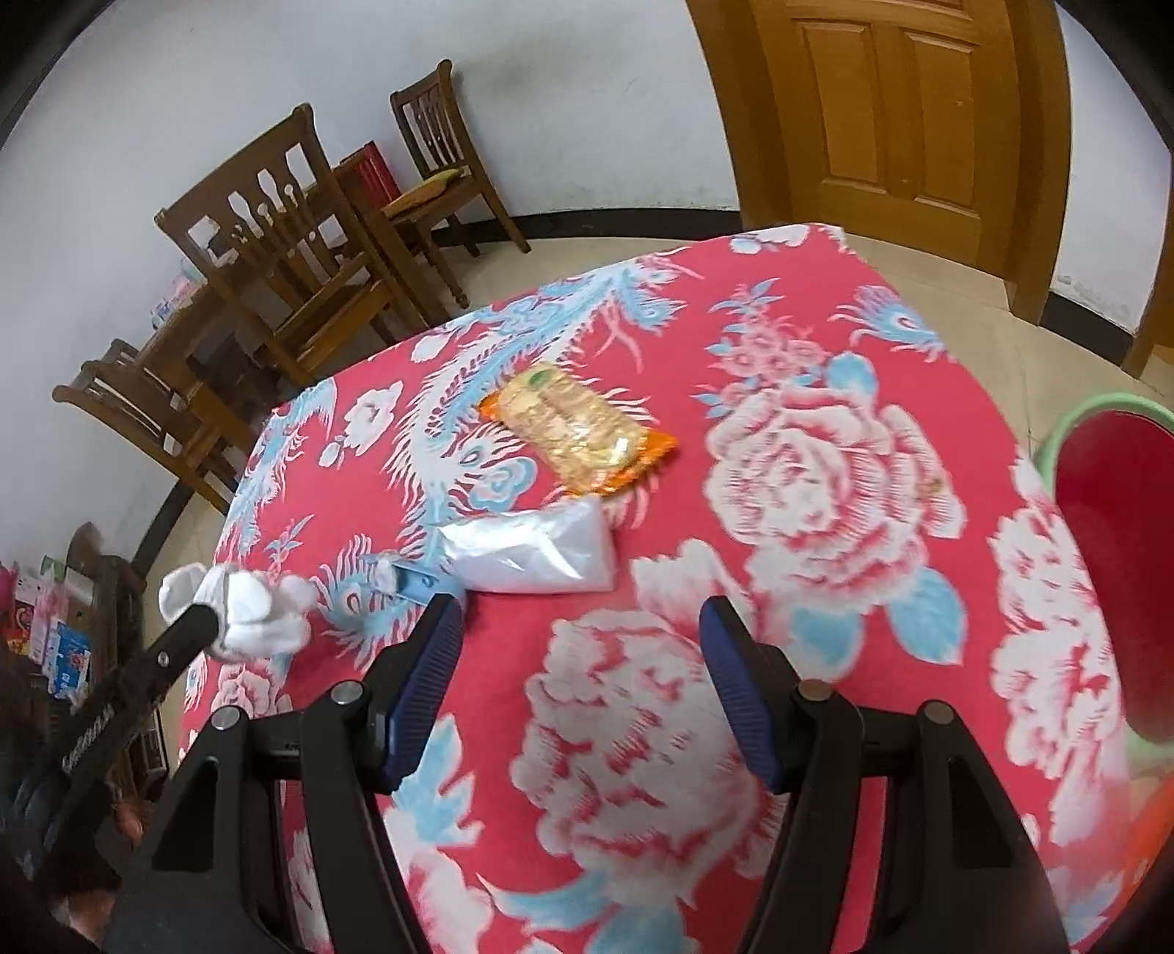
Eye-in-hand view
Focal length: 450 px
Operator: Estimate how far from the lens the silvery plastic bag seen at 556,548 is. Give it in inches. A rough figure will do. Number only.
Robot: 6
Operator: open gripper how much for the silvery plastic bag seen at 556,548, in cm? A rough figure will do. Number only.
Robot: 3
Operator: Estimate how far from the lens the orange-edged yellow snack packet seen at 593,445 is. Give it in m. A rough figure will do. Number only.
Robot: 0.20
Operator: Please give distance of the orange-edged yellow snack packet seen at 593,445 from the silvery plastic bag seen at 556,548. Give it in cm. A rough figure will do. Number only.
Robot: 6
